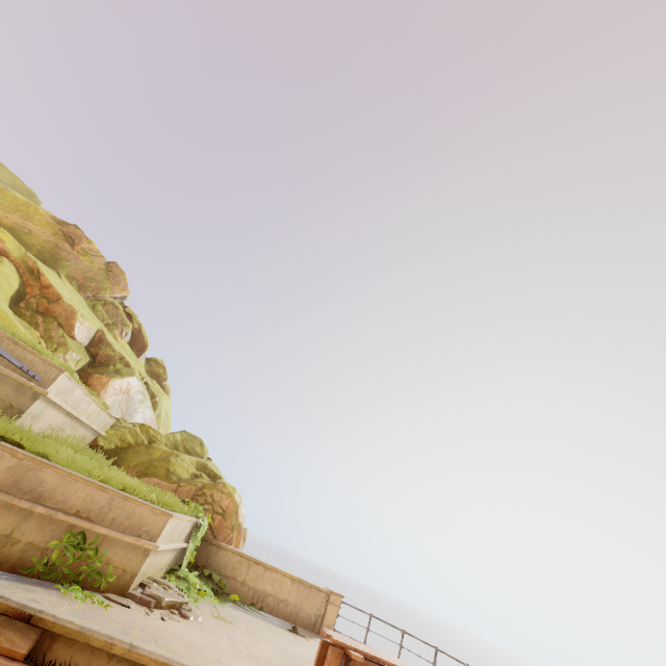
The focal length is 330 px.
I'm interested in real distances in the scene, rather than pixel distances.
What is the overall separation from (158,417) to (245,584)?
1036 centimetres

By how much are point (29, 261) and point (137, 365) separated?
269 inches

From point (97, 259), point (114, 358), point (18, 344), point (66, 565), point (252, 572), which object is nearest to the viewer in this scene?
point (66, 565)

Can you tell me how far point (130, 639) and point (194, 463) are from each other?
8.17 meters

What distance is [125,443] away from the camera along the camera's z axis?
1132 centimetres

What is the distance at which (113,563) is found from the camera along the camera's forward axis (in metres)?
5.79

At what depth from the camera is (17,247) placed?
1283 cm

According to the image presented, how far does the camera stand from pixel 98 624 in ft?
14.8

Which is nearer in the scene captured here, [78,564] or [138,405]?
[78,564]

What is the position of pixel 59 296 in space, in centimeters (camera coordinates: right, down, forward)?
(-1088, -147, 1327)

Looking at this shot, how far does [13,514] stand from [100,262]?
16.1 metres

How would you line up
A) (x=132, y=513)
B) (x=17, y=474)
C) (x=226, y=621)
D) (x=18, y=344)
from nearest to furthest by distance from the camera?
(x=17, y=474), (x=132, y=513), (x=18, y=344), (x=226, y=621)

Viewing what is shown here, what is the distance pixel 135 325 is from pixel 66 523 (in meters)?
16.3

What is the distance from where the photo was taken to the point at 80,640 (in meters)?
4.12

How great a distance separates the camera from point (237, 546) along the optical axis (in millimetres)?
12438

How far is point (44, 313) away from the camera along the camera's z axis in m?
12.8

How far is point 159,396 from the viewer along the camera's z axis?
1794 centimetres

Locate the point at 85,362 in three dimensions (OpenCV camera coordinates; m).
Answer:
(-10.15, 1.22, 13.67)

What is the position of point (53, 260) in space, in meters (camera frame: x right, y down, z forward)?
(-12.96, -3.35, 15.45)

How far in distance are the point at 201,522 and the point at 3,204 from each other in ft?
53.8

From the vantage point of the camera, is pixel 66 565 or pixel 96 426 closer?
pixel 66 565

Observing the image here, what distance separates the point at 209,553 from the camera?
31.8 feet

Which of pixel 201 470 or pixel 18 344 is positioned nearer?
pixel 18 344
